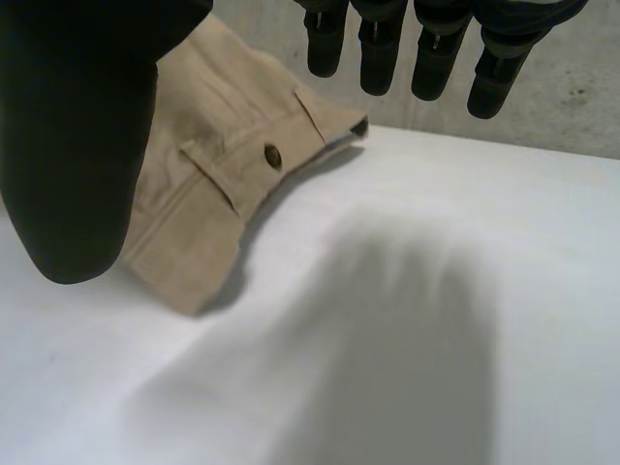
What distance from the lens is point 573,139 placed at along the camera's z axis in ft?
1.663

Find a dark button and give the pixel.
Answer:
(272, 155)

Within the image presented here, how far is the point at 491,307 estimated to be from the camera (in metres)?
0.227

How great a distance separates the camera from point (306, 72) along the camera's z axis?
2.124 ft

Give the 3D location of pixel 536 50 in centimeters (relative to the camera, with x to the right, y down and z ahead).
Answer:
(29.8, -23.2, 49.1)

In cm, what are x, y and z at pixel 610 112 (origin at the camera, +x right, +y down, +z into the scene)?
(38.5, -14.8, 47.9)

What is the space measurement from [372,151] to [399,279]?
0.289 m

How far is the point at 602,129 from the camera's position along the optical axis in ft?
1.605

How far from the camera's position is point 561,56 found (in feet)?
1.578

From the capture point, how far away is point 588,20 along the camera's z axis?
457mm

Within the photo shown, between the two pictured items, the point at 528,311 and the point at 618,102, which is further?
the point at 618,102

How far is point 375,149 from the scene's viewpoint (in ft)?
1.683

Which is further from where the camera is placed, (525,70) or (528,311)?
(525,70)

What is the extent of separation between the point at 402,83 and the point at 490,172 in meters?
0.221

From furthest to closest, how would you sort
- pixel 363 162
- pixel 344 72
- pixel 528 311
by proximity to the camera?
1. pixel 344 72
2. pixel 363 162
3. pixel 528 311

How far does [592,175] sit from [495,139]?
0.483ft

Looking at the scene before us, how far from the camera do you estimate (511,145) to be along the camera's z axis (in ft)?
1.741

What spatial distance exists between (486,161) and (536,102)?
127 mm
